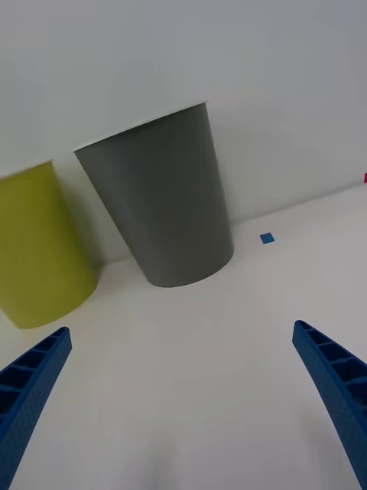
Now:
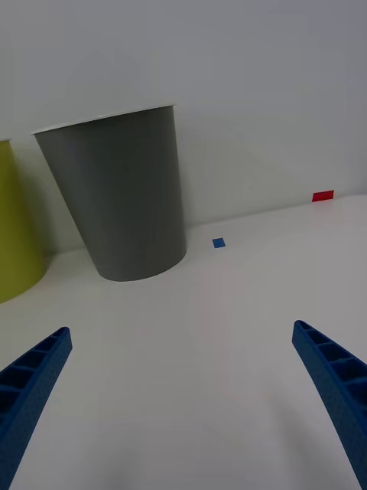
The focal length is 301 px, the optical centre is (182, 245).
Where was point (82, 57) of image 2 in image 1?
[111, 71]
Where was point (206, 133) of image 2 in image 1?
[242, 126]
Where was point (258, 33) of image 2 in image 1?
[287, 10]
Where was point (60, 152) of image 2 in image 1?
[98, 166]
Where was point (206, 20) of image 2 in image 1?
[230, 8]
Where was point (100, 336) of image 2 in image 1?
[154, 345]
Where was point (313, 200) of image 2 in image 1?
[365, 181]
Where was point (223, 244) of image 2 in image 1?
[272, 239]
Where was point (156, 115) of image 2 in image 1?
[188, 115]
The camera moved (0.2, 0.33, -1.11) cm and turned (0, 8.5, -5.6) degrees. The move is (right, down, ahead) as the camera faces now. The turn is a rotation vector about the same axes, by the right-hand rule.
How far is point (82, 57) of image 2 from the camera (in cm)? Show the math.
Same point in image 1: (111, 71)
Lens distortion: small
Corrected for the turn = (111, 71) rotated by (0, -8.5, 5.6) degrees = (80, 55)
Disparity in x = 80 - 82 = -2 px, too small to triangulate
Depth by eye: about 47.8 cm
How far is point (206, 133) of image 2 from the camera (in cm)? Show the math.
Same point in image 1: (242, 126)
Lens distortion: small
Corrected for the turn = (242, 126) rotated by (0, -8.5, 5.6) degrees = (208, 133)
Disparity in x = 208 - 206 = 2 px, too small to triangulate
Depth by eye: about 54.7 cm
